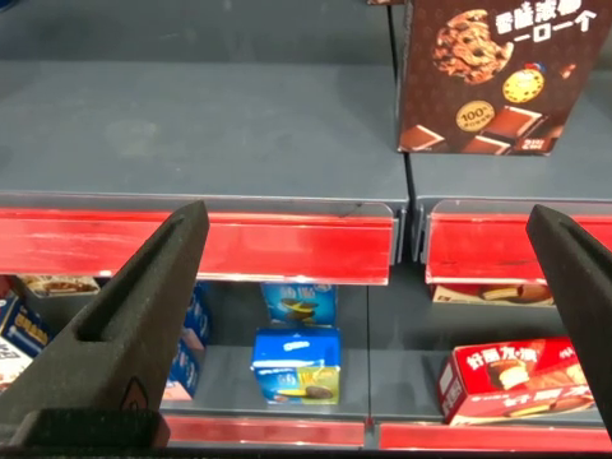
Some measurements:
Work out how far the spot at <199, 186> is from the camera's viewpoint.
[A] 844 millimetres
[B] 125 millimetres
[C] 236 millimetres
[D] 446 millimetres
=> C
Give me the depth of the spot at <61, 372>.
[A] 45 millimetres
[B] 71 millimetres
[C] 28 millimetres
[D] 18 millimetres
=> B
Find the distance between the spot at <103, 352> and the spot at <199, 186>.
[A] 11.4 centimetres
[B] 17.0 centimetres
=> B
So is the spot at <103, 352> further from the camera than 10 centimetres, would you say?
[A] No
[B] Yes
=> A
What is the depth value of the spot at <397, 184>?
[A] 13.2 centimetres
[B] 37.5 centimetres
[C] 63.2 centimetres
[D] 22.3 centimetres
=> D
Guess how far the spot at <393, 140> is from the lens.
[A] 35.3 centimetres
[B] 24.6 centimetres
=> B
